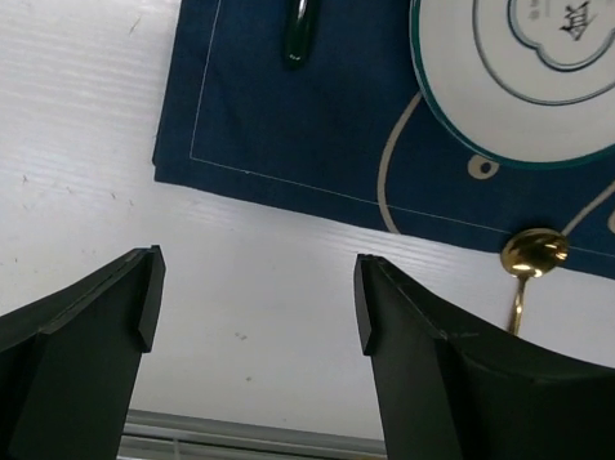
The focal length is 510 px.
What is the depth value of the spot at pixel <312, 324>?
0.360 m.
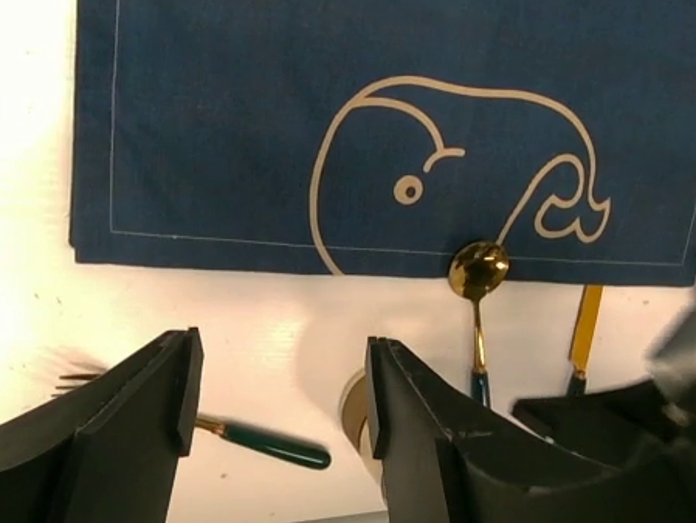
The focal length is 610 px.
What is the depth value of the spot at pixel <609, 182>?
0.444 m.
